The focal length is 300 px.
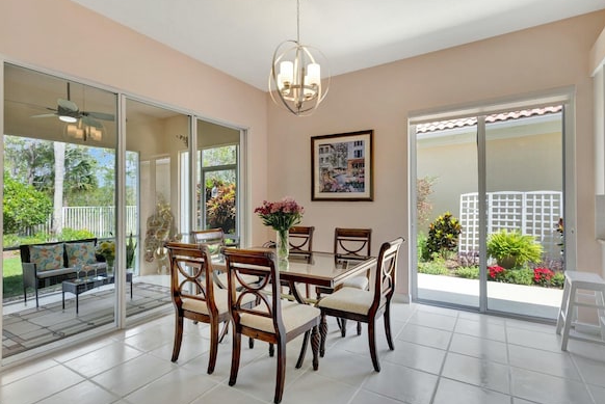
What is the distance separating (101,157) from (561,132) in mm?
4673

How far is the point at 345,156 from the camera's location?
414 cm

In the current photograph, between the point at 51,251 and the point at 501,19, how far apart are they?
4667mm

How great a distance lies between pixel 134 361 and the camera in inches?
95.2

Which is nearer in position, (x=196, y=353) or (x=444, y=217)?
(x=196, y=353)

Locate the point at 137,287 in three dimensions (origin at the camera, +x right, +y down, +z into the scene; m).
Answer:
(-1.81, 0.94, 3.39)

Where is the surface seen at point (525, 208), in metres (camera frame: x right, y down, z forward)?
(2.42, 0.07, 3.20)

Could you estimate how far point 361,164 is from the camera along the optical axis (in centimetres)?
402

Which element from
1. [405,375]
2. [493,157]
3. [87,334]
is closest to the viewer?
[405,375]

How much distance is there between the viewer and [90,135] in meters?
2.97

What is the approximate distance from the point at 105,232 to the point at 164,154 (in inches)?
42.8

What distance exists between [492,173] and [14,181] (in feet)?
14.9

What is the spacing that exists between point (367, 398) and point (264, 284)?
99cm

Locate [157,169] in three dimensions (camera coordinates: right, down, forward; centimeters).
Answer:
(-166, -37, 353)

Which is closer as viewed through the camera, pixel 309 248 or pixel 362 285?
pixel 362 285

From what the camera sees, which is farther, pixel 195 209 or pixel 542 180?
pixel 195 209

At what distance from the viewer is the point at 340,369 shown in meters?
2.26

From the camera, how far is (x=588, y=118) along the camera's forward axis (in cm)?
279

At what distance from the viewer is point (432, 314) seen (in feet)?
11.0

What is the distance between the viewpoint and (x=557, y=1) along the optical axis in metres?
2.62

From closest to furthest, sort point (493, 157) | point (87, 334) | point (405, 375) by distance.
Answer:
point (405, 375), point (87, 334), point (493, 157)

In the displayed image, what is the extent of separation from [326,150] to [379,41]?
150 cm

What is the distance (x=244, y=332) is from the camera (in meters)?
2.06
